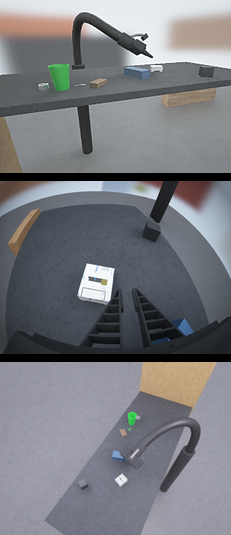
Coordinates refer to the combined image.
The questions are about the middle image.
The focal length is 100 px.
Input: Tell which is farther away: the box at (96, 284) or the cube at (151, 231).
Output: The cube is more distant.
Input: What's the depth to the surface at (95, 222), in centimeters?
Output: Close to 29.6 cm.
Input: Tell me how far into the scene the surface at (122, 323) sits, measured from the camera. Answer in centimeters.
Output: 14.7 cm, roughly.
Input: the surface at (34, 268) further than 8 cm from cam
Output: Yes
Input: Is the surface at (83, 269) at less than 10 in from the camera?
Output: Yes
